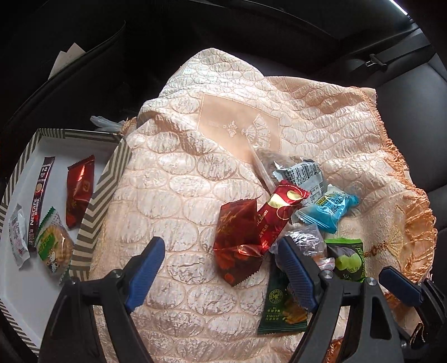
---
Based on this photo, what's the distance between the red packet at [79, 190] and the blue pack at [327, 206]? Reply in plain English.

Going straight from the red packet at [79, 190] to the blue pack at [327, 206] covers 26.0 cm.

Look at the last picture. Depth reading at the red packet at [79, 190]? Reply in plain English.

The red packet at [79, 190] is at a depth of 13.4 cm.

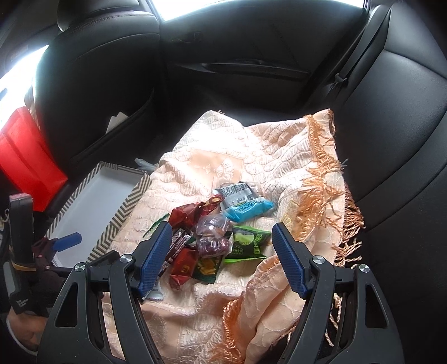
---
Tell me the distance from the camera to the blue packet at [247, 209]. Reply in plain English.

In camera coordinates, the blue packet at [247, 209] has a depth of 27.4 cm.

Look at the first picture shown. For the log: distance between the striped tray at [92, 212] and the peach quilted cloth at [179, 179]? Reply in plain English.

As the crow flies, the striped tray at [92, 212] to the peach quilted cloth at [179, 179] is 9.6 cm.

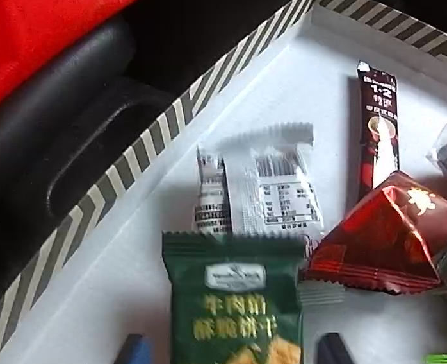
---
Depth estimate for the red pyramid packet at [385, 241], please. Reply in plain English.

The scene depth at the red pyramid packet at [385, 241] is 13.0 cm.

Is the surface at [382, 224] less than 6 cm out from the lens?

nope

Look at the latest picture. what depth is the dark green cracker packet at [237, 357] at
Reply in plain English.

The estimated depth of the dark green cracker packet at [237, 357] from the camera is 12.2 cm.

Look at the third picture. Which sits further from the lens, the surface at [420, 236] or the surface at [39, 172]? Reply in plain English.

Looking at the surface at [39, 172] and the surface at [420, 236], the one further back is the surface at [39, 172].

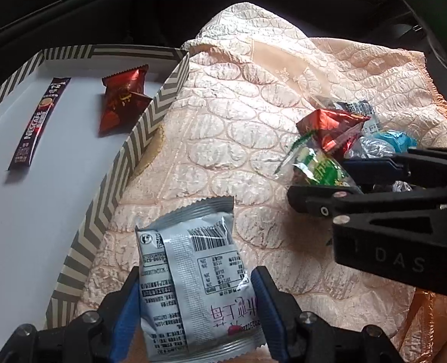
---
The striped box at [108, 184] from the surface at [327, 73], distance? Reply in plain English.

The surface at [327, 73] lies at a distance from the striped box at [108, 184] of about 36.7 cm.

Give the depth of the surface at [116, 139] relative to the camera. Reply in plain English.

From where the picture was taken, the surface at [116, 139] is about 18.4 cm away.

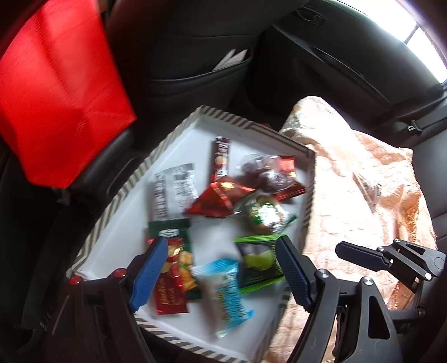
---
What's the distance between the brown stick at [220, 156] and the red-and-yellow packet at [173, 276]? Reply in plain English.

The brown stick at [220, 156] and the red-and-yellow packet at [173, 276] sit about 17.7 cm from each other.

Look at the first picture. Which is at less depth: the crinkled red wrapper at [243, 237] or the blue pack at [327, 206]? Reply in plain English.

Between the crinkled red wrapper at [243, 237] and the blue pack at [327, 206], the one that comes first in depth is the crinkled red wrapper.

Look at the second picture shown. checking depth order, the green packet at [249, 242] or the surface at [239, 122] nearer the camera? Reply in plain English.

Looking at the green packet at [249, 242] and the surface at [239, 122], the camera sits closer to the green packet at [249, 242].

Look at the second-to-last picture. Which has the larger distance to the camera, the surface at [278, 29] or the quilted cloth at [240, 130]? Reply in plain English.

For the surface at [278, 29] versus the quilted cloth at [240, 130], the deeper object is the surface at [278, 29].

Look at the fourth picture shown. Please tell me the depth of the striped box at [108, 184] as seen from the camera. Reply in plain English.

The striped box at [108, 184] sits 13.0 cm from the camera.

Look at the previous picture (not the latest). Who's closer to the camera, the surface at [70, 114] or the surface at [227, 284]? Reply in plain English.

Of the surface at [227, 284] and the surface at [70, 114], the one nearer the lens is the surface at [227, 284].

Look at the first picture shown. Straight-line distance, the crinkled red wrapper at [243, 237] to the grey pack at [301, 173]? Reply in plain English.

The crinkled red wrapper at [243, 237] and the grey pack at [301, 173] are 10.6 cm apart.

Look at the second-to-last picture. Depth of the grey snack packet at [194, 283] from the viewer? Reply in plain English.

The grey snack packet at [194, 283] has a depth from the camera of 9.7 cm.

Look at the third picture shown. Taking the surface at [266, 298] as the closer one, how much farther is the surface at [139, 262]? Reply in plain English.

The depth of the surface at [139, 262] minus the depth of the surface at [266, 298] comes out to 3.3 cm.

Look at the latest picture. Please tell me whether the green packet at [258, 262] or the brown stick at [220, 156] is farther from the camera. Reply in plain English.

When the green packet at [258, 262] and the brown stick at [220, 156] are compared by camera distance, the farther is the brown stick.

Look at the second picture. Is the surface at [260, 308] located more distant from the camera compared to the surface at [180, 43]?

nope

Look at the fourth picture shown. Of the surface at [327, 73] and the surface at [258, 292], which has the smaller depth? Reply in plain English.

Of the two, the surface at [327, 73] and the surface at [258, 292], the one nearest the camera is the surface at [258, 292].

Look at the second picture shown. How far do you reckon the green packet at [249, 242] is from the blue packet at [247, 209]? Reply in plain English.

The distance of the green packet at [249, 242] from the blue packet at [247, 209] is about 6.3 cm.

